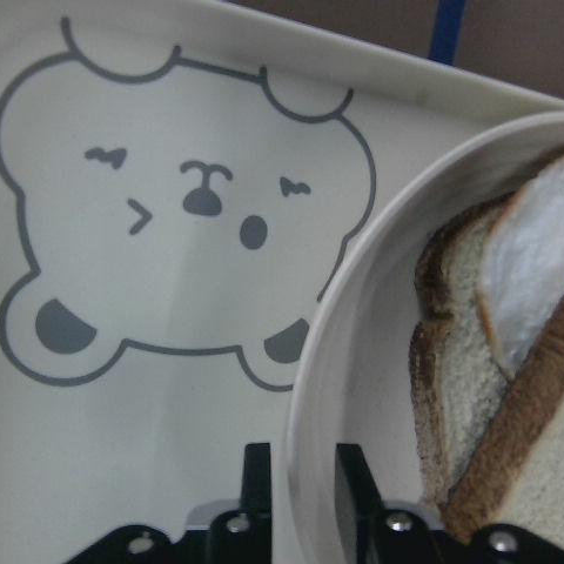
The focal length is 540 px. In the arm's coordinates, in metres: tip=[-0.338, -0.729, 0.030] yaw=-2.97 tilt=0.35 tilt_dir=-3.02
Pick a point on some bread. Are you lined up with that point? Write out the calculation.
Bread: pixel (454, 405)
Spot straight below the gripper: (302, 479)
Error right in the image ~ 0.056 m
Error up in the image ~ 0.014 m
Image right, in the arm's axes = (cos(yaw), sin(yaw)) = (cos(-2.97), sin(-2.97)) = (-0.985, -0.171)
Image up, in the arm's axes = (-sin(yaw), cos(yaw)) = (0.171, -0.985)
Move = error right * image right + error up * image up = 0.056 * (-0.985, -0.171) + 0.014 * (0.171, -0.985) = (-0.053, -0.023) m
Goal = tip + move = (-0.338, -0.729) + (-0.053, -0.023) = (-0.391, -0.752) m
Length of the move = sqrt((-0.053)**2 + (-0.023)**2) = 0.058 m
Lined up (within 0.02 m)? 0.058 >= 0.02, so no
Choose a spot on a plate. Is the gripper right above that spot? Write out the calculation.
Plate: pixel (353, 398)
Spot straight below the gripper: (302, 479)
Error right in the image ~ 0.028 m
Error up in the image ~ 0.014 m
Image right, in the arm's axes = (cos(yaw), sin(yaw)) = (cos(-2.97), sin(-2.97)) = (-0.985, -0.171)
Image up, in the arm's axes = (-sin(yaw), cos(yaw)) = (0.171, -0.985)
Move = error right * image right + error up * image up = 0.028 * (-0.985, -0.171) + 0.014 * (0.171, -0.985) = (-0.025, -0.019) m
Goal = tip + move = (-0.338, -0.729) + (-0.025, -0.019) = (-0.363, -0.748) m
Length of the move = sqrt((-0.025)**2 + (-0.019)**2) = 0.031 m
Lined up (within 0.02 m)? 0.031 >= 0.02, so no
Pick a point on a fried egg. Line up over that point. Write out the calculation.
Fried egg: pixel (551, 228)
Spot straight below the gripper: (302, 479)
Error right in the image ~ 0.084 m
Error up in the image ~ 0.071 m
Image right, in the arm's axes = (cos(yaw), sin(yaw)) = (cos(-2.97), sin(-2.97)) = (-0.985, -0.171)
Image up, in the arm's axes = (-sin(yaw), cos(yaw)) = (0.171, -0.985)
Move = error right * image right + error up * image up = 0.084 * (-0.985, -0.171) + 0.071 * (0.171, -0.985) = (-0.071, -0.084) m
Goal = tip + move = (-0.338, -0.729) + (-0.071, -0.084) = (-0.409, -0.813) m
Length of the move = sqrt((-0.071)**2 + (-0.084)**2) = 0.110 m
Lined up already (within 0.02 m)? 0.110 >= 0.02, so no
